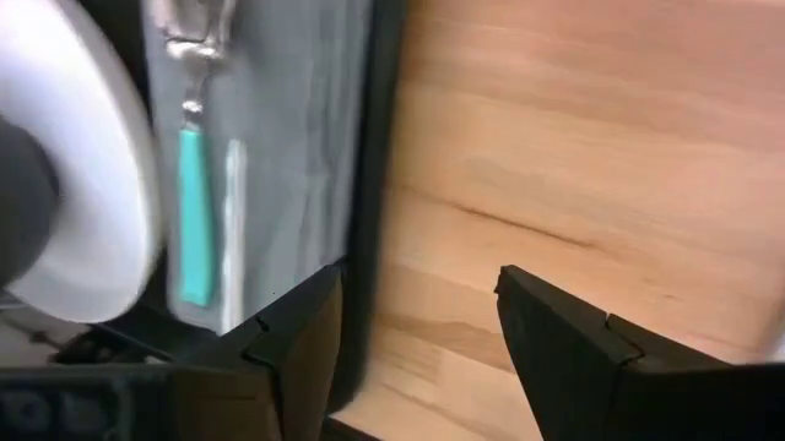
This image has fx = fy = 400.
Distance from the claw tips to the utensil at pixel (196, 214) is estimated at 17 cm.
The approach-axis offset between the TCP and the plate at pixel (85, 184) is 16 cm.
The approach depth from the fingertips to the napkin at pixel (288, 146) is about 10 cm.
Getting the TCP in line with the napkin at pixel (288, 146) takes 6 cm to the left and 2 cm up.
